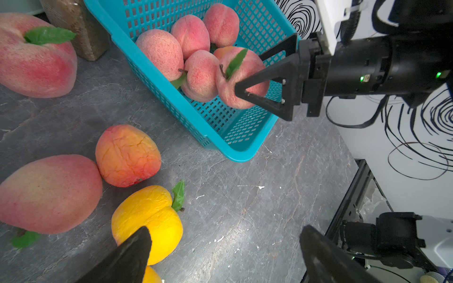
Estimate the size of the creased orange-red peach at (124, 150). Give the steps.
True size: about 7.0 cm
Edges: (113, 126), (139, 182)
Apparent size = sqrt((139 - 113)^2 + (182 - 126)^2) = 62 px
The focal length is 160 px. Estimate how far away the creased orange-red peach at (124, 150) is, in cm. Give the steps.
Depth = focal length * true size / apparent size = 160 * 7.0 / 62 = 18.1 cm
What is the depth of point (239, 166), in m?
0.321
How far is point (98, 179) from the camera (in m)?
0.177
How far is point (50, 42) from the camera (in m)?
0.173
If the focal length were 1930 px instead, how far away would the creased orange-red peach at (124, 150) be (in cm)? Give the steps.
Depth = focal length * true size / apparent size = 1930 * 7.0 / 62 = 217.9 cm
